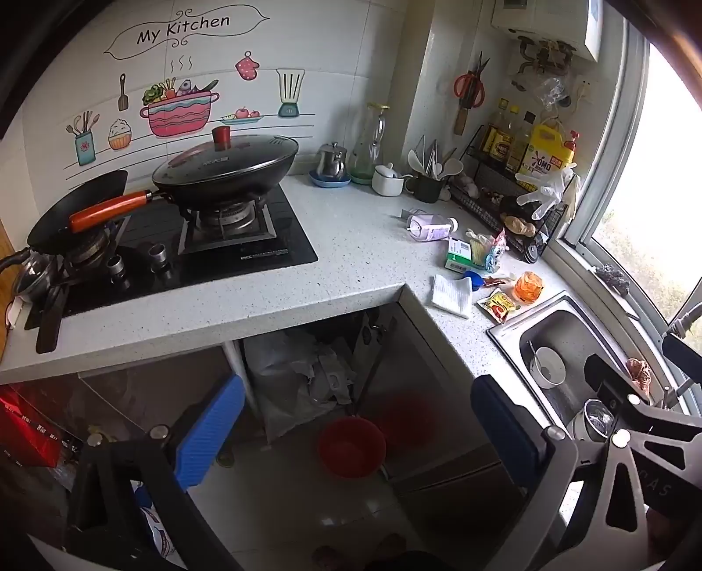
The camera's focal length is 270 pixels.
Question: Find the depth of point (378, 93). Reply in plain English.
Answer: In camera coordinates, point (378, 93) has a depth of 70.4 cm.

Question: Tell me how far into the scene point (533, 341) sits, measured from the camera. Reply in plain English.
Answer: The distance from the camera to point (533, 341) is 59.7 cm.

Question: Which is at a greater distance from the camera, point (386, 159) or point (313, 300)? Reply in plain English.
Answer: Between point (386, 159) and point (313, 300), the object deeper in the scene is point (386, 159).

Question: What distance is there between point (356, 414) and point (386, 159)? Reply in plain English.
Answer: The straight-line distance between point (356, 414) and point (386, 159) is 92.0 cm.

Question: What's the camera depth reading for point (233, 84)? Reply in plain English.
Answer: In camera coordinates, point (233, 84) has a depth of 51.9 cm.

